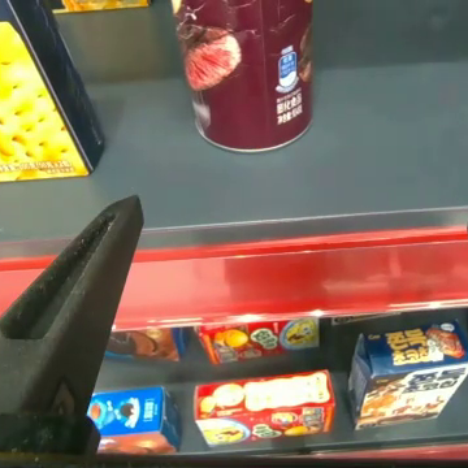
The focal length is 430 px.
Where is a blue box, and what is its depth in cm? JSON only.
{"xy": [134, 415], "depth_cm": 44.5}
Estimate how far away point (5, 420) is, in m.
0.064
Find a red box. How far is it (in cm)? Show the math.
Pixel: (281, 404)
Endpoints: (195, 416), (333, 400)
Apparent size = √((333 − 195)² + (416 − 400)²) = 139 px
Real size ≈ 14.9 cm
Depth = focal length × real size / apparent size = 430 × 14.9 / 139 = 46.1 cm
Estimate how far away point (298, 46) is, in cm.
19.9
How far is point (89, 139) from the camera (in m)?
0.224
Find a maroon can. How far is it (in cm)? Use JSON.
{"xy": [243, 37], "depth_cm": 18.6}
